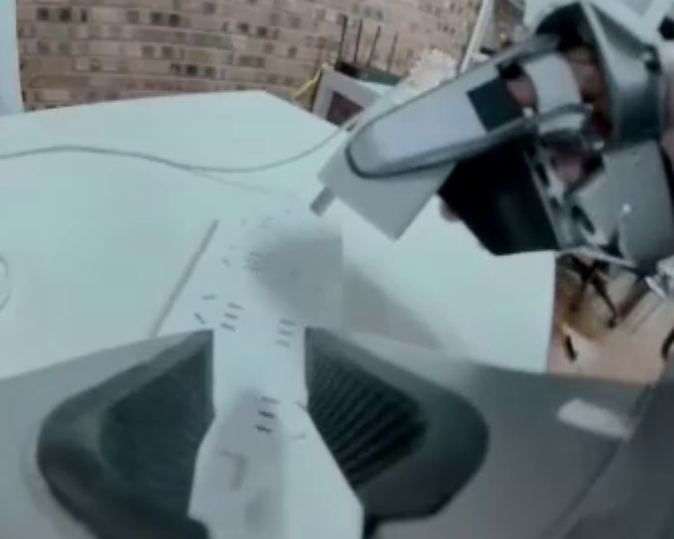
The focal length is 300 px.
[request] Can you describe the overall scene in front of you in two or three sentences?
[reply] My two dark, ridged fingertips are at the bottom of the view, around a long white object with small dark slots that lies on a white table. Another gripper reaches in from the upper right with a white block, and a thin cable runs across the table. Behind the table there is a brick wall.
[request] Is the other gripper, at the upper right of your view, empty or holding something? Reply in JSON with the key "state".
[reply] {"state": "holding something"}
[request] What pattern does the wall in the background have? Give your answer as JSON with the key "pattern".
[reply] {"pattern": "brick"}
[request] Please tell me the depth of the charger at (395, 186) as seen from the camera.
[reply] 14.6 cm.
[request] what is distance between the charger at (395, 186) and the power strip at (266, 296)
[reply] 9.8 cm.
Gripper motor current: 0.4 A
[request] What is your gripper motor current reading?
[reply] 0.4 A
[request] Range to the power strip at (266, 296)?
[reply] 18.5 cm.
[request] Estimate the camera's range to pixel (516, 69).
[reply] 11.0 cm.
